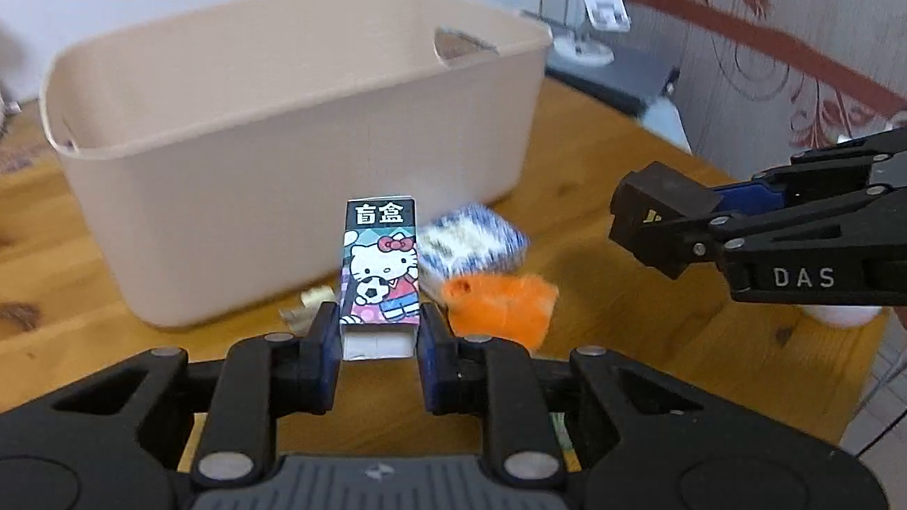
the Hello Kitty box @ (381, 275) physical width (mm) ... 23
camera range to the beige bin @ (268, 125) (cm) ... 21
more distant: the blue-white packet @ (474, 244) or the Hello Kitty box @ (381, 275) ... blue-white packet
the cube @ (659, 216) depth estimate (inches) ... 8
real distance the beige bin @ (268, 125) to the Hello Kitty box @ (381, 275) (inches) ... 4
